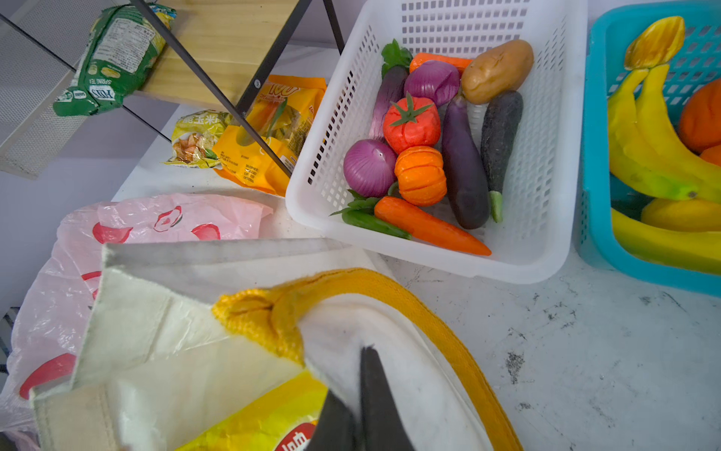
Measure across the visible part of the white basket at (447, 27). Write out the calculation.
Actual span ≈ 26.4 cm
Edge pixels: (314, 121), (579, 144)
Apparent span = sqrt((579 - 314)^2 + (144 - 121)^2) = 266 px
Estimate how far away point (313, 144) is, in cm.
29.8
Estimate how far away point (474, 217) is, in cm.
28.5
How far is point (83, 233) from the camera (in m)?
0.374
